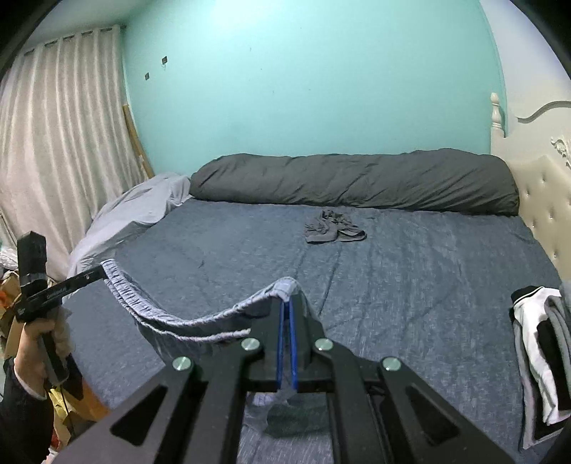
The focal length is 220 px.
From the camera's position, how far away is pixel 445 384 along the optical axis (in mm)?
278

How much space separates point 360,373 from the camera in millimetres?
63

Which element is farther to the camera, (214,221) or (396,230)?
(214,221)

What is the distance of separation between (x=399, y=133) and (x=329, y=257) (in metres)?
0.838

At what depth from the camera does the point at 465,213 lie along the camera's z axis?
0.696 metres

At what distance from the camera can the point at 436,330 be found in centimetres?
38.8

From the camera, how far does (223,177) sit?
1.192m

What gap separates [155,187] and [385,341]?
1.738 meters

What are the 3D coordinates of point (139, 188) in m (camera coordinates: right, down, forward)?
(-1.182, -0.459, 1.457)

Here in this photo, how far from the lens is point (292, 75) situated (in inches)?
38.65

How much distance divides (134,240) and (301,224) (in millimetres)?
944

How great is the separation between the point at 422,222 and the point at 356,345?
58.3 cm

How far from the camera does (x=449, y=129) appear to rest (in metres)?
0.802

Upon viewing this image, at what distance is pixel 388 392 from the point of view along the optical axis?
0.177 ft

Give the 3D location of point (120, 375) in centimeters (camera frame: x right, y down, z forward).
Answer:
(-44.4, 35.2, 38.5)

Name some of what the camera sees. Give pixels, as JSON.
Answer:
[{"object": "shorts", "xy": [171, 318]}]

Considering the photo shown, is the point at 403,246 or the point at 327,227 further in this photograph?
the point at 327,227

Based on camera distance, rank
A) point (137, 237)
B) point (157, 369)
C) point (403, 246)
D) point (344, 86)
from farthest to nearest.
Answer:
point (137, 237), point (344, 86), point (403, 246), point (157, 369)
